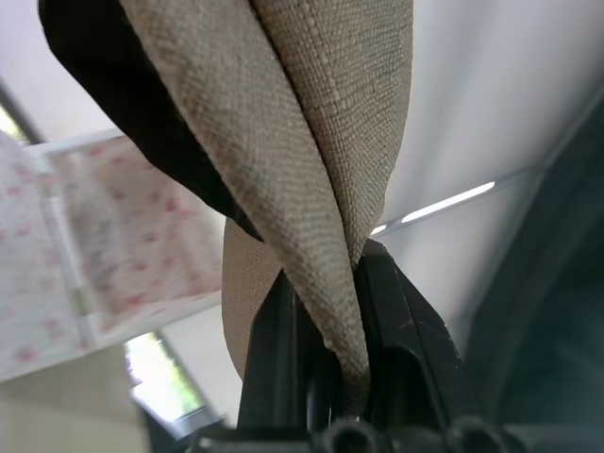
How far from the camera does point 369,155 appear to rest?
76 mm

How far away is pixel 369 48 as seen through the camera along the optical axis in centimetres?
7.1

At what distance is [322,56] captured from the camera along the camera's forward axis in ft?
0.203

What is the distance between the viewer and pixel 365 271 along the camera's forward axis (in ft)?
0.246

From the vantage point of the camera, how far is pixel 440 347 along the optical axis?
0.203 feet

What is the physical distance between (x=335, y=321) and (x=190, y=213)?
2.159 ft

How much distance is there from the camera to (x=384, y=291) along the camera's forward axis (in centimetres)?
7.1

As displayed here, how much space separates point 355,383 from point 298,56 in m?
0.056

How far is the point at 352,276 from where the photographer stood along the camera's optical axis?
70 mm

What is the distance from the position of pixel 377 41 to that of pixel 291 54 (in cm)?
2.2

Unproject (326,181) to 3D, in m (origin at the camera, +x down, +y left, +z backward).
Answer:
(-0.008, -0.004, -0.065)

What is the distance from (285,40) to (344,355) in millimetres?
53

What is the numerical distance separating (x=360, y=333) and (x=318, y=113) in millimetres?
39

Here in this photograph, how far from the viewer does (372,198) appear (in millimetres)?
78

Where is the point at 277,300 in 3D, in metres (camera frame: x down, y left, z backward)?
(0.014, 0.005, -0.069)

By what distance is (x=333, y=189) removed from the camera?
6.8 centimetres

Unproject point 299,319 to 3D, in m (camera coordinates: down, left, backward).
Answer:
(0.016, 0.001, -0.066)
